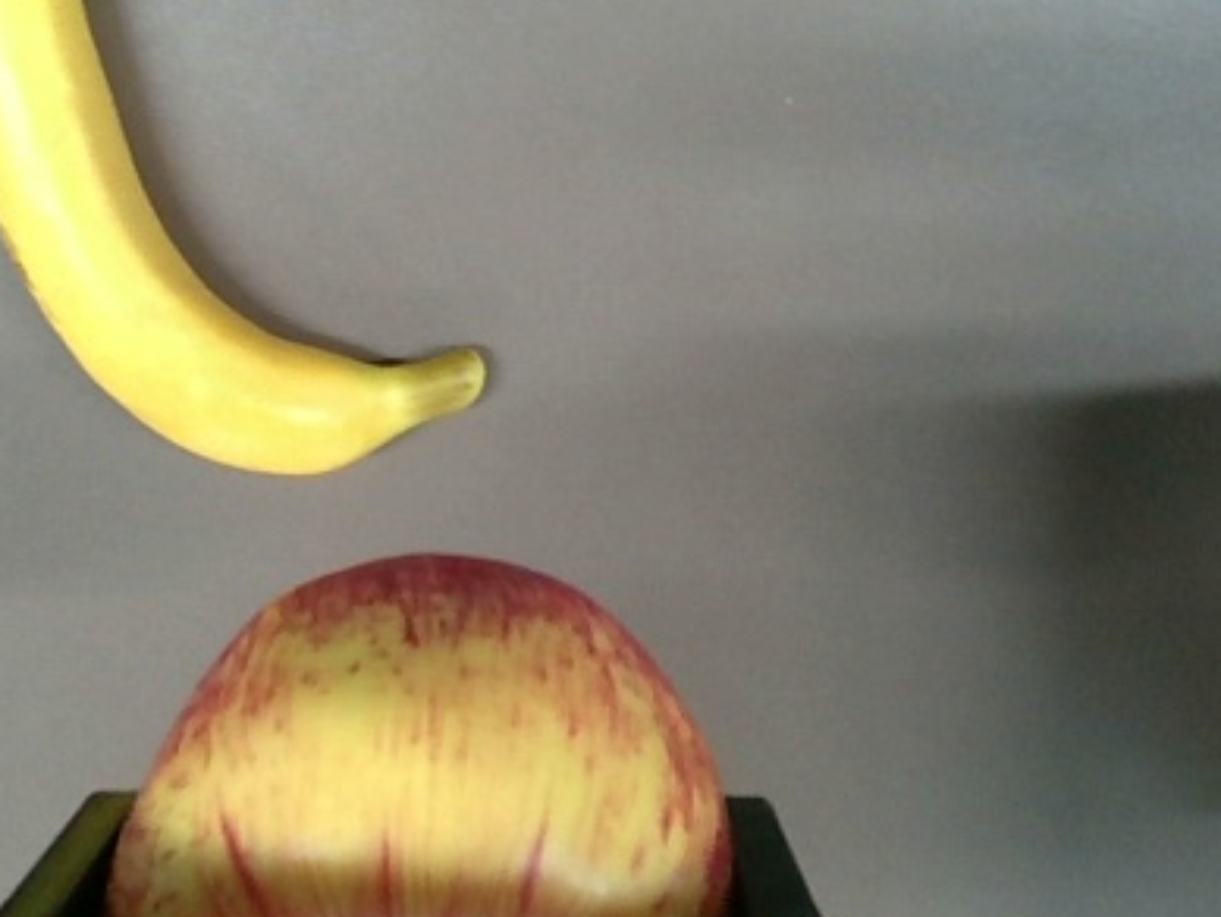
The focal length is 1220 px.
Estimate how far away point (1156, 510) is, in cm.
36.9
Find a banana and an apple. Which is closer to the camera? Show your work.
Banana: at (236, 394), depth ≈ 33.0 cm
Apple: at (419, 902), depth ≈ 11.7 cm
Compare the depths: 11.7 < 33.0
Closer: apple
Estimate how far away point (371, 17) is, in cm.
33.4
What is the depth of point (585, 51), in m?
0.335
